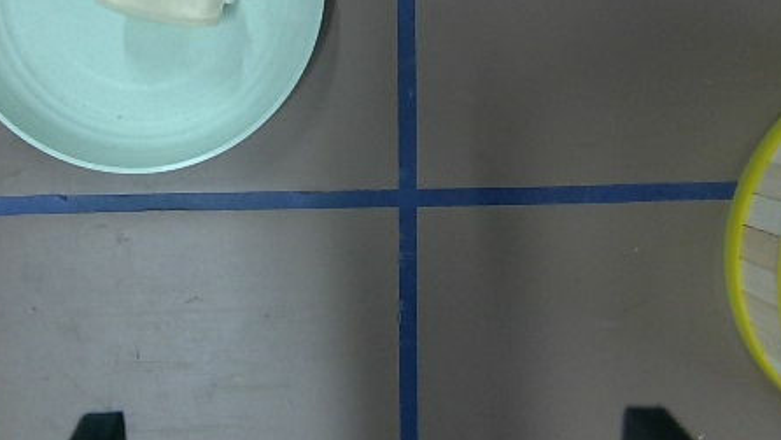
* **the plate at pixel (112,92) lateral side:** Left
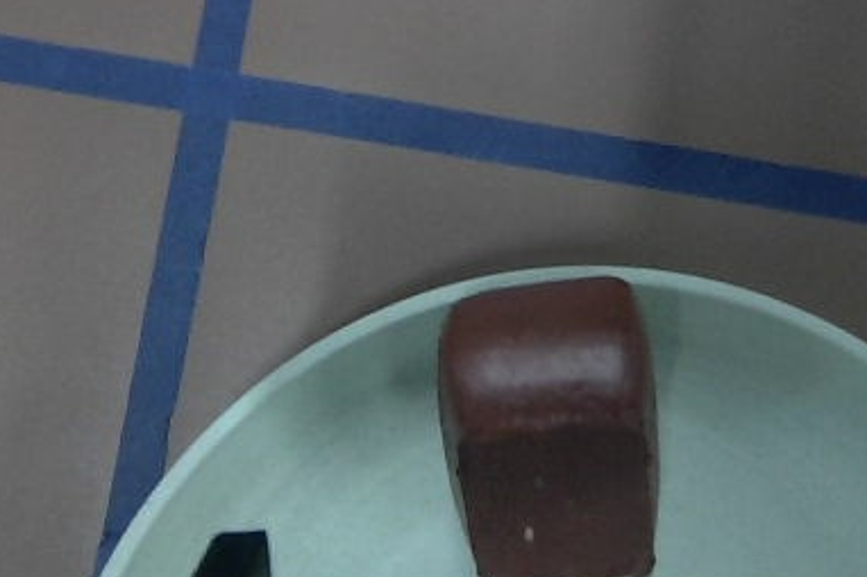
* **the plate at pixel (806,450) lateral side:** Right
